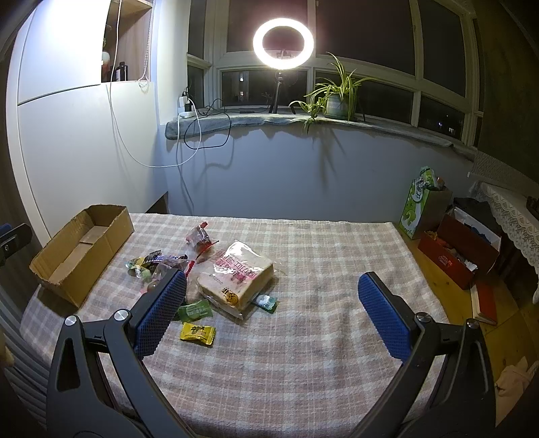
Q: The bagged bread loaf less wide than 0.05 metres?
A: no
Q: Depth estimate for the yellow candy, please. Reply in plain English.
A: It's roughly 0.221 metres from the lens.
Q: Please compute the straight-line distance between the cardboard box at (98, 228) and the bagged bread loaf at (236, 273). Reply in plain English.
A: Just about 0.428 metres.
